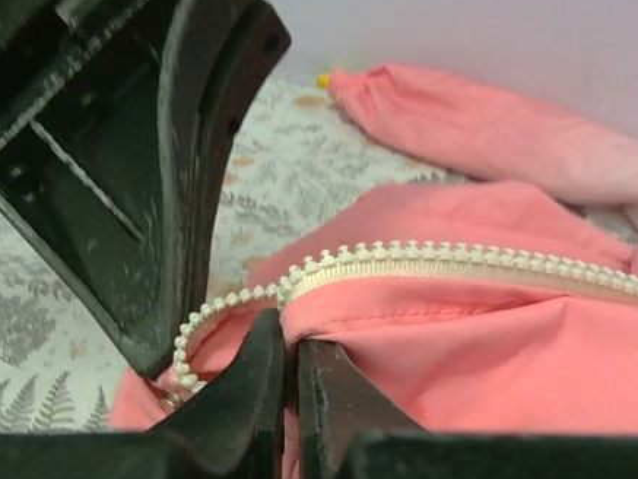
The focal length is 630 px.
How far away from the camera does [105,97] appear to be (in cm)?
18.4

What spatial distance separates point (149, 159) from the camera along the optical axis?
17.6 cm

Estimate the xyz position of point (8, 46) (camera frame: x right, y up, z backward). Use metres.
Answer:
(-0.089, 0.055, -0.177)

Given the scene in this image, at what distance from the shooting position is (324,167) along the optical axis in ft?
2.010

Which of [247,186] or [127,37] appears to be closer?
[127,37]

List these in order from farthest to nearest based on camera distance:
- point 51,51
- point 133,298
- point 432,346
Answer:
point 51,51 → point 133,298 → point 432,346

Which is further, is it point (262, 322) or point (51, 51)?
point (51, 51)

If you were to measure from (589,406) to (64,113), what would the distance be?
15.5 centimetres

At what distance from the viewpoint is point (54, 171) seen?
18.5 cm

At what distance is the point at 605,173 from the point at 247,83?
0.383m

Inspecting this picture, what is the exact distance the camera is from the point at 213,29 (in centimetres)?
18.4

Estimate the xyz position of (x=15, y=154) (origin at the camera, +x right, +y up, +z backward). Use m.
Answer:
(-0.088, 0.025, -0.179)

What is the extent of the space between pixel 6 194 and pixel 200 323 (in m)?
0.070

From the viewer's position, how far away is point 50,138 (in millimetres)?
180

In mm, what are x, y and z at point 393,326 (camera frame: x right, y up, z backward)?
(14, -17, -122)

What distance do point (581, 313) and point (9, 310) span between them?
0.426 metres

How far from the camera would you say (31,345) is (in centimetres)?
41.9

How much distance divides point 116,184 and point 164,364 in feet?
0.178

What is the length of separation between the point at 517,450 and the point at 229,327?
0.413 ft

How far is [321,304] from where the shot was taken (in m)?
0.117

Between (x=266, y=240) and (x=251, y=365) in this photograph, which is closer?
(x=251, y=365)

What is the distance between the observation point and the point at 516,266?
0.132 m

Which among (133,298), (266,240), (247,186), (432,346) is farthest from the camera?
(247,186)
